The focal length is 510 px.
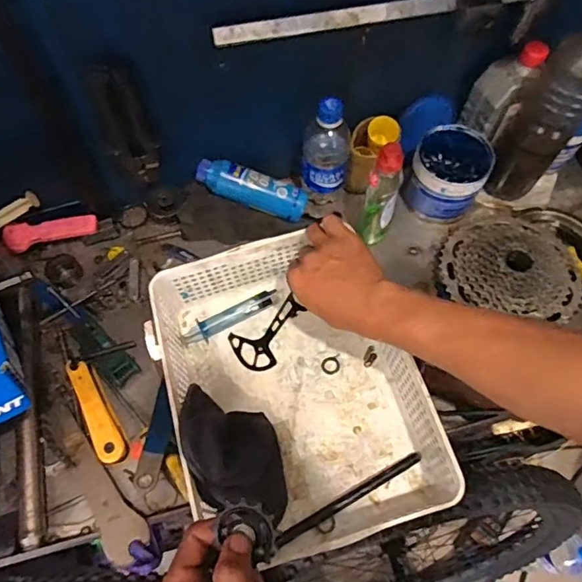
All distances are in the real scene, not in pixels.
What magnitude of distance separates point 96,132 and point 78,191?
0.351 ft

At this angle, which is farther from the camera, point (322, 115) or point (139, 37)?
point (322, 115)

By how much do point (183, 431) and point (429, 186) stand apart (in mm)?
442

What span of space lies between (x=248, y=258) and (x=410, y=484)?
30.5cm

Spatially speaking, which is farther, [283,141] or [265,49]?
[283,141]

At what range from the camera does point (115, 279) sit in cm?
68.7

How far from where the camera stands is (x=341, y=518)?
0.518 meters

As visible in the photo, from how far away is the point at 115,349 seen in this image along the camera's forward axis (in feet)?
2.035

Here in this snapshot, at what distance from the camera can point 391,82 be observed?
67.2cm

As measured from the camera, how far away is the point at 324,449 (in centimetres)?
55.3

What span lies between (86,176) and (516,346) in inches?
21.81

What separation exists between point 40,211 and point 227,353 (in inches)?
12.87

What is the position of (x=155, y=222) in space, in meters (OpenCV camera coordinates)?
(-0.192, -0.096, 0.720)

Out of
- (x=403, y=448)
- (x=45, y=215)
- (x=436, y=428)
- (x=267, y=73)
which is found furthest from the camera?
(x=45, y=215)

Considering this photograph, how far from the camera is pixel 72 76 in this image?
0.538m

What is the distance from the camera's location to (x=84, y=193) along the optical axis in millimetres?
683

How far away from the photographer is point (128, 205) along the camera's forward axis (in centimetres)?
73.2

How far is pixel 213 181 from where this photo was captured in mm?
686

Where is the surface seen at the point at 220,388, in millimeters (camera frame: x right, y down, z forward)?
(-83, 116, 595)

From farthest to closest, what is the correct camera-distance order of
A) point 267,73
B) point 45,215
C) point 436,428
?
point 45,215
point 267,73
point 436,428

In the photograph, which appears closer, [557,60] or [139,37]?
[139,37]

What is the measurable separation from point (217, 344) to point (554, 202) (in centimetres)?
53.2

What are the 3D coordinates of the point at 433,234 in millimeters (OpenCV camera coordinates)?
(202, -80, 727)
